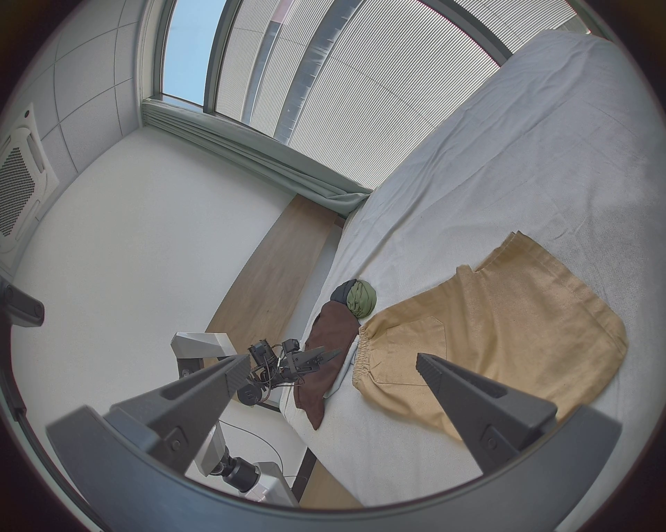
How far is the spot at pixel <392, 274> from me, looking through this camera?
Approx. 52 centimetres

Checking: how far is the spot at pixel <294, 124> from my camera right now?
Approx. 106 centimetres

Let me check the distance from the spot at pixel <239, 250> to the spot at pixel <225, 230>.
Approx. 18 centimetres

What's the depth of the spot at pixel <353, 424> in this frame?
Approx. 33 centimetres

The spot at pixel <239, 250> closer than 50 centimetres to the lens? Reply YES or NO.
NO

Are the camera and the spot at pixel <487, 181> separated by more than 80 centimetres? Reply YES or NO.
NO

